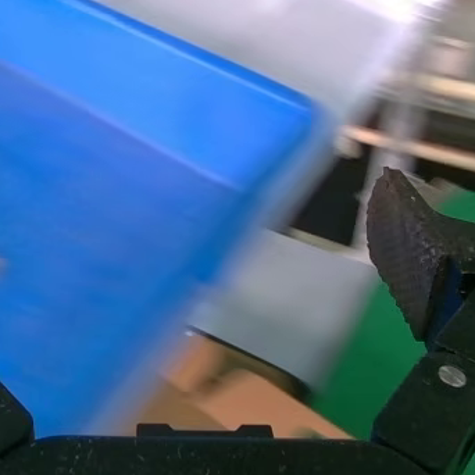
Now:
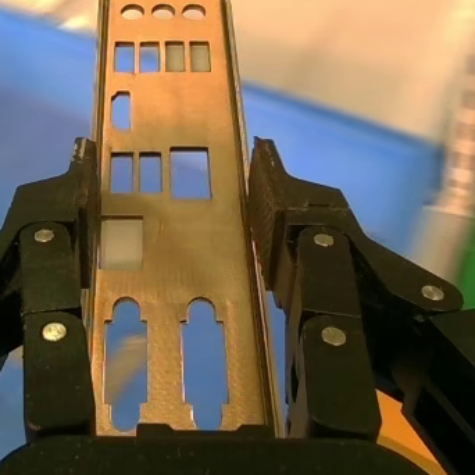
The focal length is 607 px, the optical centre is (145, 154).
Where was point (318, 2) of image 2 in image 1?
[254, 7]
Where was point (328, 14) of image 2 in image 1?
[260, 18]
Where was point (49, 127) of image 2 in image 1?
out of view
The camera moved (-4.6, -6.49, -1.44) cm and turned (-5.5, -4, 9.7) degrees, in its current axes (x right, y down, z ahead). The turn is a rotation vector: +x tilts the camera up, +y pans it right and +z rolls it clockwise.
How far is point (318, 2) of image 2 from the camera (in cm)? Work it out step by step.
Match in image 1: (254, 7)
Lens distortion: small
Corrected for the turn = (254, 7) rotated by (5.5, 4, -9.7) degrees = (269, -80)
Parallax in y = -80 − 2 = -82 px
Pixels from centre = -80 − 154 = -234 px
Depth = (focal length × move down − pixels from centre × move ahead) ÷ parallax = (607 × (-6.49) − (-234) × (-1.44)) ÷ (-82) = (-3939.43 − 336.96) ÷ (-82) = -4276.39 ÷ (-82) = 52.2 cm
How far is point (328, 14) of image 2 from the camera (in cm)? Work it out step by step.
Match in image 1: (260, 18)
Lens distortion: small
Corrected for the turn = (260, 18) rotated by (5.5, 4, -9.7) degrees = (277, -69)
Parallax in y = -69 − 14 = -83 px
Pixels from centre = -69 − 154 = -223 px
Depth = (focal length × move down − pixels from centre × move ahead) ÷ parallax = (607 × (-6.49) − (-223) × (-1.44)) ÷ (-83) = (-3939.43 − 321.12) ÷ (-83) = -4260.55 ÷ (-83) = 51.3 cm
